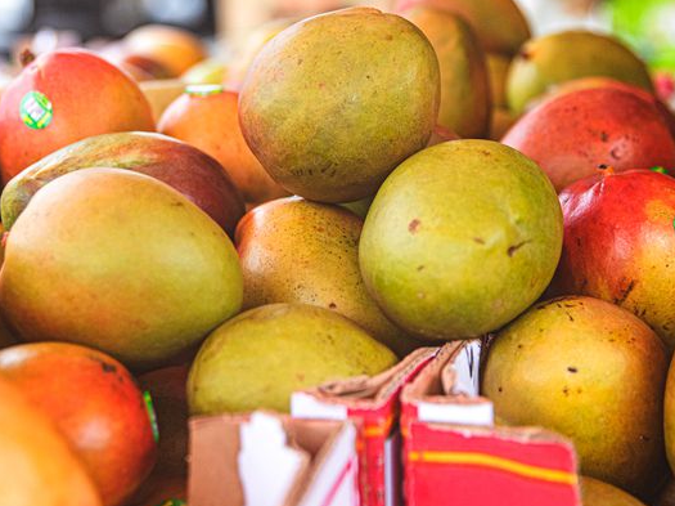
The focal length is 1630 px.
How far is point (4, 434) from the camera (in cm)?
60.0
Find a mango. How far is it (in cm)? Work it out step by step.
Position in the image: (117, 268)
Endpoints: (7, 250), (241, 286)
Size in pixels = √((241 - 7)² + (286 - 250)²) = 237 px
True size ≈ 10.7 cm
Depth = focal length · true size / size in pixels = 1630 · 10.7 / 237 = 73.6 cm
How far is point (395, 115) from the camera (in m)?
0.810
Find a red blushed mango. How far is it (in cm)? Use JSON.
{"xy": [642, 249], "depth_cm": 81.8}
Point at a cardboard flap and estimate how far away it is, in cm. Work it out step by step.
Position in the image: (359, 390)
Endpoints: (293, 415), (437, 350)
Size in pixels = √((437 - 293)² + (415 - 350)²) = 158 px
True size ≈ 6.8 cm
Depth = focal length · true size / size in pixels = 1630 · 6.8 / 158 = 70.2 cm
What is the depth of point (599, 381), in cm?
76.3
